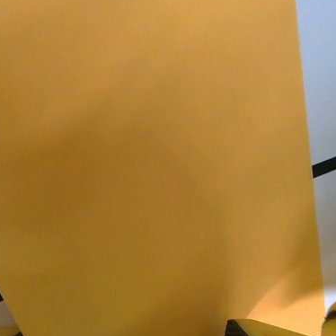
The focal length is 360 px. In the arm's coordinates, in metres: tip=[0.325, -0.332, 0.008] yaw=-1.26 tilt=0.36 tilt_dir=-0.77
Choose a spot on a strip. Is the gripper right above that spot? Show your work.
Strip: pixel (123, 186)
Where the gripper would land: (126, 334)
Offset right in the picture ≈ -0.003 m
Offset up in the picture ≈ 0.041 m
Picture right, in the arm's axes = (cos(yaw), sin(yaw)) = (cos(-1.26), sin(-1.26)) = (0.306, -0.952)
Picture up, in the arm's axes = (-sin(yaw), cos(yaw)) = (0.952, 0.306)
Move = offset right × picture right + offset up × picture up = -0.003 × (0.306, -0.952) + 0.041 × (0.952, 0.306) = (0.038, 0.015) m
New position = tip + move = (0.325, -0.332) + (0.038, 0.015) = (0.363, -0.317) m
Length of the move = √(0.038² + 0.015²) = 0.041 m
Lined up (within 0.02 m)? 0.041 ≥ 0.02, so no
